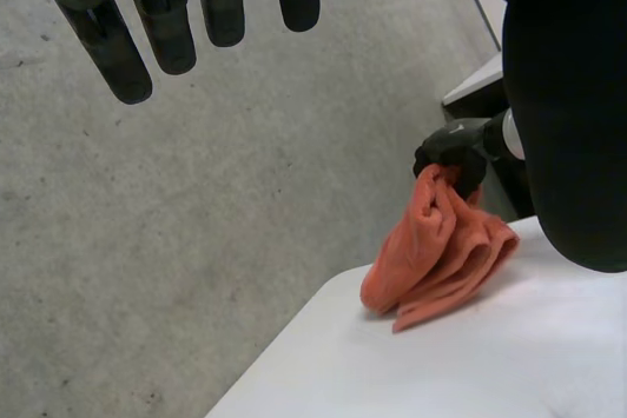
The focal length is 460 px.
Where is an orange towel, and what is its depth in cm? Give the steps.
Pixel: (447, 244)
Edges: (378, 312), (478, 199)
Size in the image = √((478 − 378)² + (312 − 199)²) = 151 px
Actual size ≈ 21.0 cm
Distance = focal length × actual size / size in the image = 460 × 21.0 / 151 = 64.0 cm
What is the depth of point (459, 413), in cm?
40.8
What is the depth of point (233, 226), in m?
0.829
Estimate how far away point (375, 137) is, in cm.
128.5
